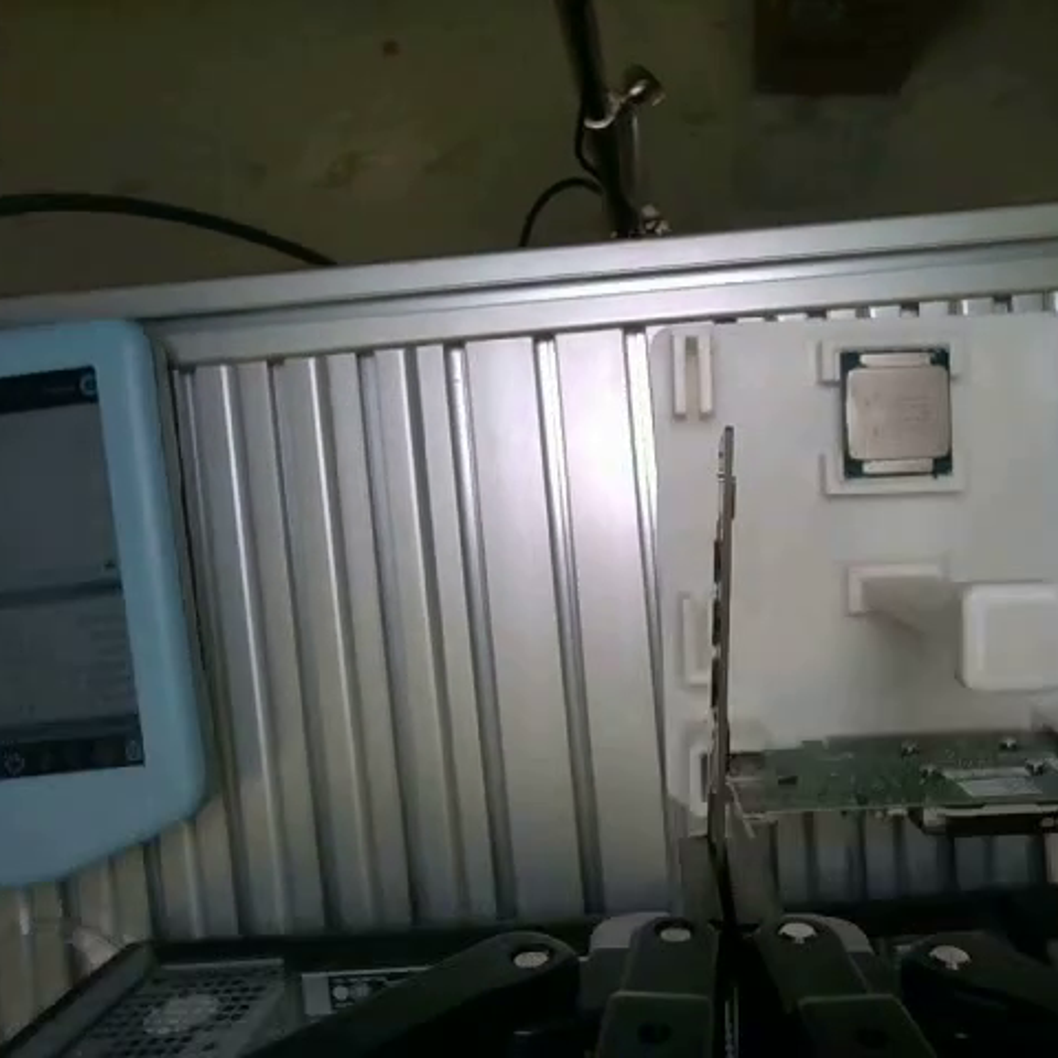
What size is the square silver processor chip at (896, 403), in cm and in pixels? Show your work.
Actual size: about 4.8 cm
Edges: (895, 354), (899, 473)
Apparent size = sqrt((899 - 895)^2 + (473 - 354)^2) = 119 px
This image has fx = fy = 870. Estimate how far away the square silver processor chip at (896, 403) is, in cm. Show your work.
Distance = focal length * actual size / apparent size = 870 * 4.8 / 119 = 35.1 cm
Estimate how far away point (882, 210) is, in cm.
120.0
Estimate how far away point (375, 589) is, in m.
0.38
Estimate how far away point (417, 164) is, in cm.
120.4
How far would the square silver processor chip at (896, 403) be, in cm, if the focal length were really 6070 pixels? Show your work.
Distance = focal length * actual size / apparent size = 6070 * 4.8 / 119 = 244.8 cm
